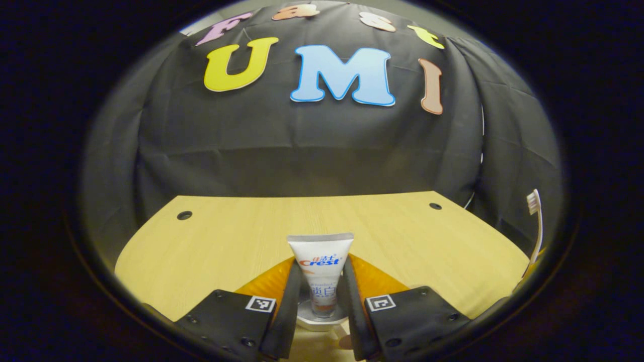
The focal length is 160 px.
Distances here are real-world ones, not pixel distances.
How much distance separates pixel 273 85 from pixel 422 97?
61.7 cm

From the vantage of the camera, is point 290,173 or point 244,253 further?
point 290,173

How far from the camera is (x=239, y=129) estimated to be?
0.505 m

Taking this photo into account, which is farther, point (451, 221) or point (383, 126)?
point (383, 126)

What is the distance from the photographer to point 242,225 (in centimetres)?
39.3

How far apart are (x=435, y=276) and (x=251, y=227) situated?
46.8cm

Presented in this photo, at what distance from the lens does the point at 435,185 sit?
63.4 cm

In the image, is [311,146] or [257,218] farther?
[311,146]

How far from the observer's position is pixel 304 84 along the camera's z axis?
46.6 centimetres

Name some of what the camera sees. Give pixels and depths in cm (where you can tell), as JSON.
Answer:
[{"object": "toothpaste", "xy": [321, 274], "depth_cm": 11.0}, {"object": "cup", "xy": [322, 323]}]

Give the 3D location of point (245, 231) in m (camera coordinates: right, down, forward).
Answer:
(-0.195, 0.132, 0.365)

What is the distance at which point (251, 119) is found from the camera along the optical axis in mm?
498

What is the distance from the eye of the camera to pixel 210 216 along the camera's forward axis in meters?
0.417

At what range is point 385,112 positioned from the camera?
52.3 centimetres

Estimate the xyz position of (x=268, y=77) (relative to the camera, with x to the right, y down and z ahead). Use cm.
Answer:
(-19.6, -45.7, 44.4)

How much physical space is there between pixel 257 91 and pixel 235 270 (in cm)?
62.4

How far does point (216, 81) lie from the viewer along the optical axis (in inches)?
16.03

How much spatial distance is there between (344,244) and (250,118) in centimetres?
57.6
